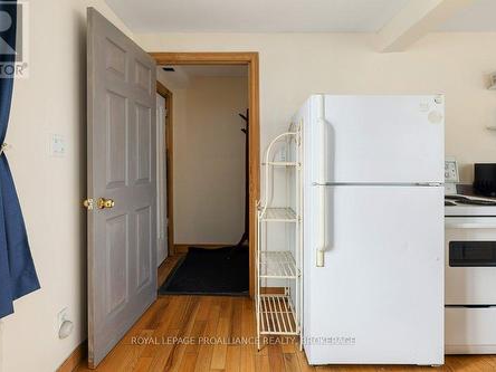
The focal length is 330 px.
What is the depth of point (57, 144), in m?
1.650
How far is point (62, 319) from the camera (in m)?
1.706
